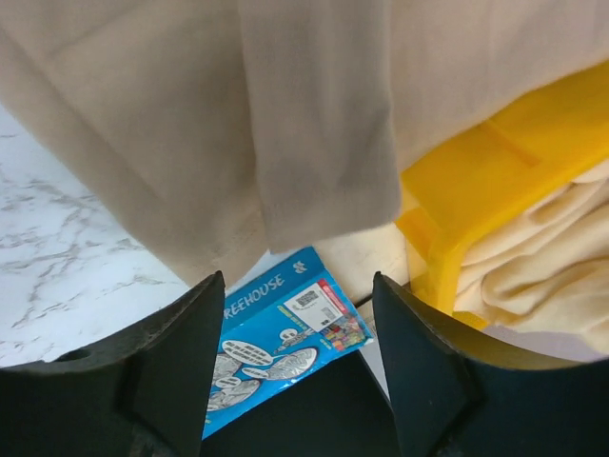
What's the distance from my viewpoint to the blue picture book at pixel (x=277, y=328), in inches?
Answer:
9.3in
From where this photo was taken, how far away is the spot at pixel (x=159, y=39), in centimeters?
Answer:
10.7cm
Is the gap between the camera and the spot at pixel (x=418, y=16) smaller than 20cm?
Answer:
Yes
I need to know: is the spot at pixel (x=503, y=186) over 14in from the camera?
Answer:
No
